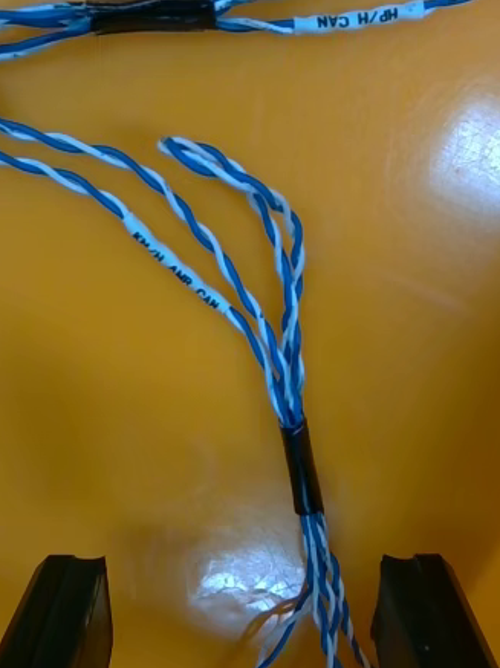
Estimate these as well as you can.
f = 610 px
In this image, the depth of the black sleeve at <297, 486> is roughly 118 millimeters.
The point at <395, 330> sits 111 millimeters from the camera.
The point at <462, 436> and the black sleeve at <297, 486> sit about 34 millimeters from each other.
